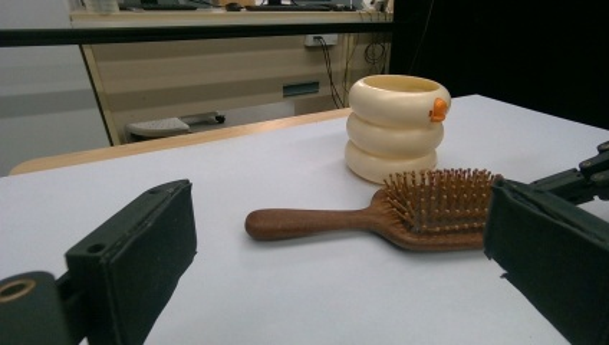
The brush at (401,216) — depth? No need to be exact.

Its depth is about 25 centimetres.

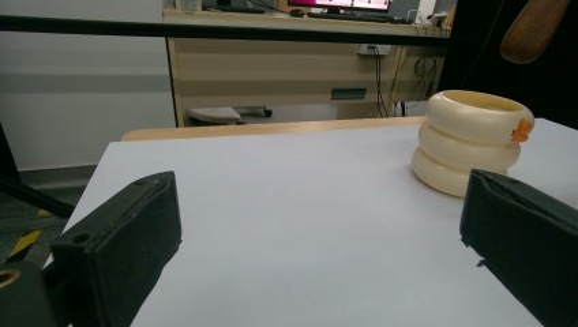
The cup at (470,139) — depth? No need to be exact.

Its depth is about 29 centimetres.

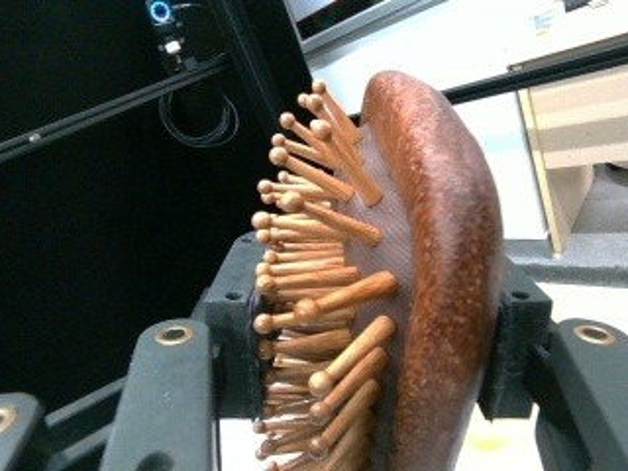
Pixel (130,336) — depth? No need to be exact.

Its depth is about 134 centimetres.

